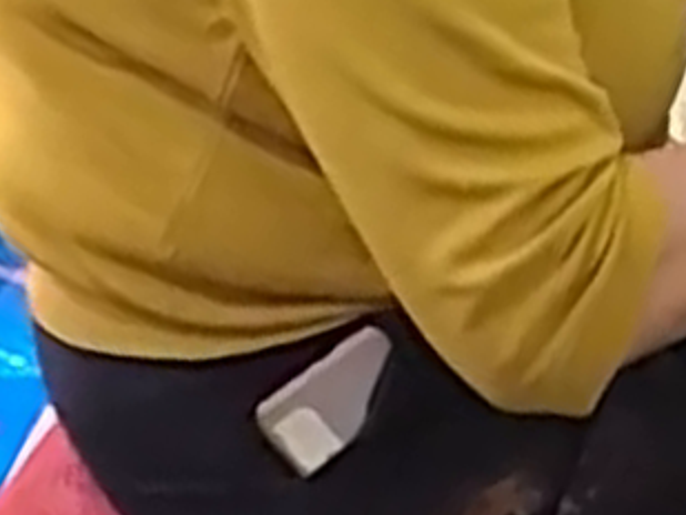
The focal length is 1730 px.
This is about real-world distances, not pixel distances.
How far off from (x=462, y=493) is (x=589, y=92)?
0.22 m

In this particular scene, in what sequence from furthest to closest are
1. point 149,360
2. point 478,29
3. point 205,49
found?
point 149,360 > point 205,49 > point 478,29

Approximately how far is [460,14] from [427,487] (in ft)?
0.83

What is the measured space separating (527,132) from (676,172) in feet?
0.27

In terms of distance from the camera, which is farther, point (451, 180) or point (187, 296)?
point (187, 296)

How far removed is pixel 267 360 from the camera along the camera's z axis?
0.81 m

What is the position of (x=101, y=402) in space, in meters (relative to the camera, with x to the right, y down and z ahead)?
(-0.116, 0.071, 0.855)

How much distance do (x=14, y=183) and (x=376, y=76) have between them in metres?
0.24

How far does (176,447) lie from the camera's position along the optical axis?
32.66 inches

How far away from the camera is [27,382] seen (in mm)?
1778

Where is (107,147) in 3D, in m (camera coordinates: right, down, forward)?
(-0.104, -0.049, 0.794)

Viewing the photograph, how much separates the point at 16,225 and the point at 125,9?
142 mm

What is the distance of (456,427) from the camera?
0.81 metres

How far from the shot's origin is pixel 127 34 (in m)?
0.75

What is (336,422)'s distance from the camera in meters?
0.81

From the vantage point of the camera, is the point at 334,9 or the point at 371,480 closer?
the point at 334,9

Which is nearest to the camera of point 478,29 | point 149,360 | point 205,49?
point 478,29

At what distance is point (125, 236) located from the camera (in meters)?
0.80

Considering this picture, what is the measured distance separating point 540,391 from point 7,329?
1277 mm

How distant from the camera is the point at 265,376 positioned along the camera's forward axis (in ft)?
2.66

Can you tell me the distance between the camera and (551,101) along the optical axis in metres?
0.66

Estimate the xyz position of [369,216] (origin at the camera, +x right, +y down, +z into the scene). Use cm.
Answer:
(1.1, -1.6, 68.7)
